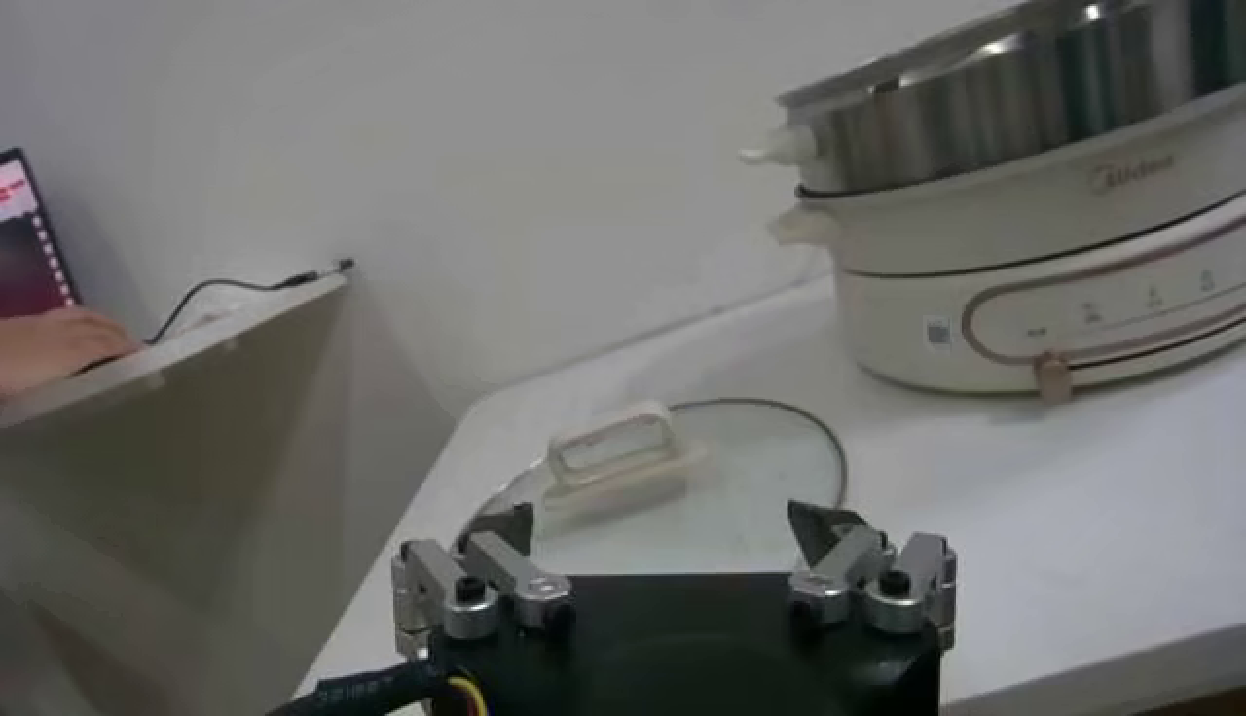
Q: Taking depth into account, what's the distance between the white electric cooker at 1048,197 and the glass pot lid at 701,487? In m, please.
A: 0.262 metres
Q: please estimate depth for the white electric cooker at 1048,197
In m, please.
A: 0.338 metres
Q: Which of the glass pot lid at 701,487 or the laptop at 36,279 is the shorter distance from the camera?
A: the glass pot lid
